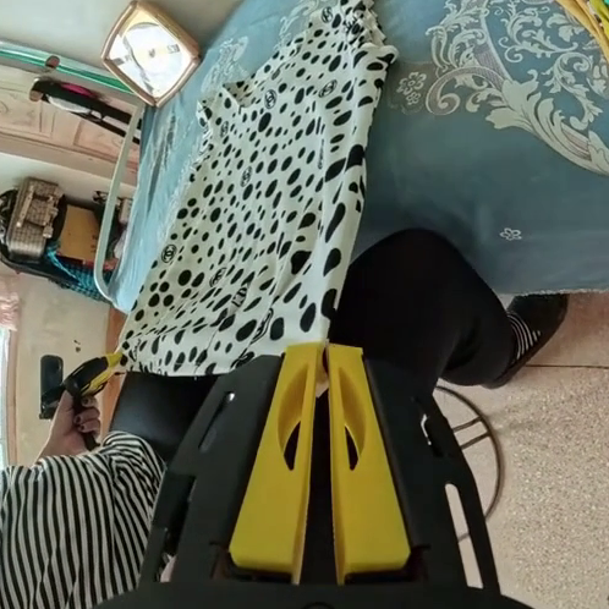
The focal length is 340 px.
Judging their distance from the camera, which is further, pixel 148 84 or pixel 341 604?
pixel 148 84

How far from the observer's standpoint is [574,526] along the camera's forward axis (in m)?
0.503

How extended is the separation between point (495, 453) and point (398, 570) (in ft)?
2.729

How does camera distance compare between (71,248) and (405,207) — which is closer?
(405,207)

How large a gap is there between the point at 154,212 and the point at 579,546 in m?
1.473

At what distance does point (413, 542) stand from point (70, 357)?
3.657m

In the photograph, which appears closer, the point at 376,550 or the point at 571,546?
the point at 376,550

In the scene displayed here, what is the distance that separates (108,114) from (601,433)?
2.062 metres

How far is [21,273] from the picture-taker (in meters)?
2.535

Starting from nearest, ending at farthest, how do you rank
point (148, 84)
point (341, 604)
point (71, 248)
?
point (341, 604) → point (148, 84) → point (71, 248)

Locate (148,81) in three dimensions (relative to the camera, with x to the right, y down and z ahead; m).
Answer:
(-0.640, -0.937, 1.197)

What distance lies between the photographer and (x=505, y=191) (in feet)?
0.932

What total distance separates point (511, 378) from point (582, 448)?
0.769 ft

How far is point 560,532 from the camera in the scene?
52.1 centimetres

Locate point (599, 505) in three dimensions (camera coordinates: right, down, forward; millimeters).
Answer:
(641, 407, 478)

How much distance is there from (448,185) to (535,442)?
2.130 ft

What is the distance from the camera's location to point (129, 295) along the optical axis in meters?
1.094

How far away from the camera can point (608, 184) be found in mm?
216

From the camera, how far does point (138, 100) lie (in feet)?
4.243

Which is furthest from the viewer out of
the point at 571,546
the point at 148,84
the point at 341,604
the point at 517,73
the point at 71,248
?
the point at 71,248

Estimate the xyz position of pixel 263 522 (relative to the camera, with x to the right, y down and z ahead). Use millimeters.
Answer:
(-9, 43, 59)

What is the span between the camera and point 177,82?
1.156 m

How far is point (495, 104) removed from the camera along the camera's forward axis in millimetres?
282
